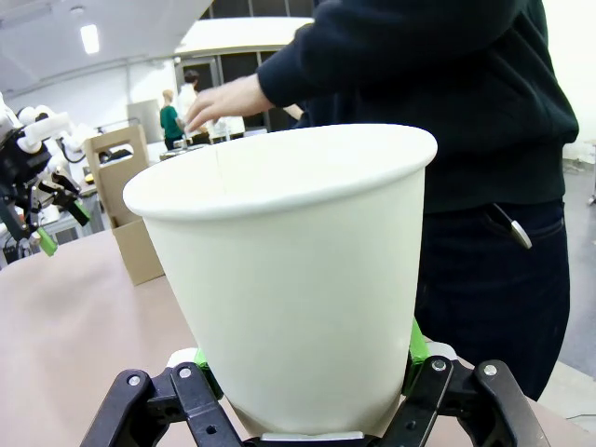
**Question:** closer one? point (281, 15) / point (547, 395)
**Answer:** point (547, 395)

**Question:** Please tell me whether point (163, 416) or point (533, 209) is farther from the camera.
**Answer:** point (533, 209)

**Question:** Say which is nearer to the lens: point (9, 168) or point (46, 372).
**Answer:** point (46, 372)

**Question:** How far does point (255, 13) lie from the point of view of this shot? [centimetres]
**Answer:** 527.7

